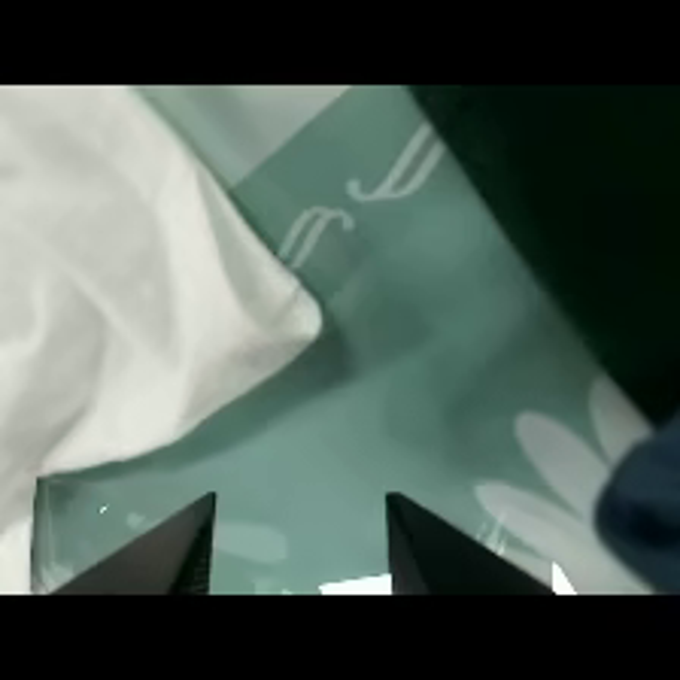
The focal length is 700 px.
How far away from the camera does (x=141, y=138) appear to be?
18.1 cm

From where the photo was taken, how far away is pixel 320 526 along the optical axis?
0.214 metres

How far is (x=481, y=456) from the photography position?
0.538 ft

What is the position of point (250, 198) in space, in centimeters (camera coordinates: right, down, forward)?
(-1.1, -4.4, 16.9)

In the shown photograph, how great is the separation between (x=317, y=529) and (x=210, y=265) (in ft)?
0.288

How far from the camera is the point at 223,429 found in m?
0.219

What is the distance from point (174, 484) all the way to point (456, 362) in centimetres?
13.3

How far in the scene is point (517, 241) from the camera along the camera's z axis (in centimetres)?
13.4

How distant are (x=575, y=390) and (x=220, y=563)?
16.0 cm

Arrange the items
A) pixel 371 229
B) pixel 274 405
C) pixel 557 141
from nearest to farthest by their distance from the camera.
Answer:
1. pixel 557 141
2. pixel 371 229
3. pixel 274 405

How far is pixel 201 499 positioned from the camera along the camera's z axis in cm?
18.8

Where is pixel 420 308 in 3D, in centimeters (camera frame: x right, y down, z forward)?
(2.8, -1.6, 15.5)

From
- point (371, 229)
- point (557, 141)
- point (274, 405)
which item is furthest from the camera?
point (274, 405)

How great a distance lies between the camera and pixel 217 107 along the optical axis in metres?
0.163

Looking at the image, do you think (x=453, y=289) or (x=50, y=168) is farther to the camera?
(x=50, y=168)

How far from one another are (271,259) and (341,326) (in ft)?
0.078

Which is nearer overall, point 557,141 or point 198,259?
point 557,141

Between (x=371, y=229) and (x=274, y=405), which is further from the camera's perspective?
(x=274, y=405)

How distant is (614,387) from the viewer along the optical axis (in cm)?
13.7

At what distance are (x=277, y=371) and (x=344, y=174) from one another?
0.201 feet

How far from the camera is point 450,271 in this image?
14.7 cm

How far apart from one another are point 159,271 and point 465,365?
93 mm

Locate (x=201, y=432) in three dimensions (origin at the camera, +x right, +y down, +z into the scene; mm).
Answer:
(-30, 17, 227)
